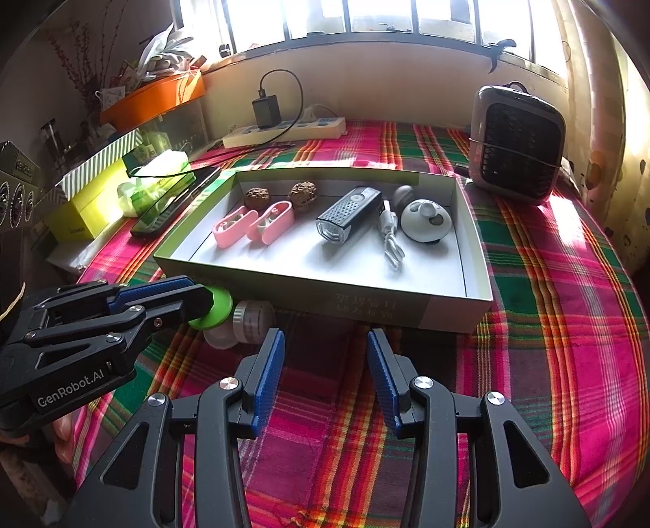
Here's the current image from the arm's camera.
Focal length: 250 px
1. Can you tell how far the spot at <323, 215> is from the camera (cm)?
19.8 centimeters.
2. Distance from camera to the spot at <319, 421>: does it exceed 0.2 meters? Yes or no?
No.
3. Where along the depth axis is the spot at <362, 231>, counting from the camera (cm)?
21.2 centimeters.
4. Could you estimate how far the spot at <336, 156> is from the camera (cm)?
33.2 centimeters.
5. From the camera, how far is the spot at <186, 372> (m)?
0.142 meters.
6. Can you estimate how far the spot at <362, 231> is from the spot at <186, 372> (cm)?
17.7 centimeters.
